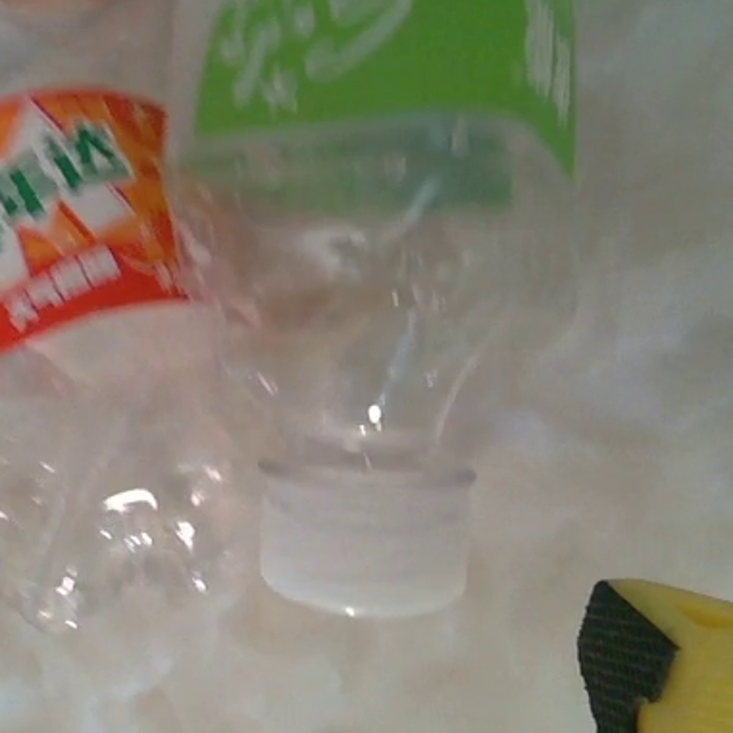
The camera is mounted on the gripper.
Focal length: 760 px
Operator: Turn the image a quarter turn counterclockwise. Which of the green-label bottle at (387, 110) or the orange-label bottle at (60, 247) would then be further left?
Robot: the green-label bottle
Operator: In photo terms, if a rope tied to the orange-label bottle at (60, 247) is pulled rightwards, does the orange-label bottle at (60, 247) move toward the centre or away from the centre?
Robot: toward the centre
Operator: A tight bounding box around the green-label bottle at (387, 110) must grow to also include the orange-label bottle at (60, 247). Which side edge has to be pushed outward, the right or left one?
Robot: left
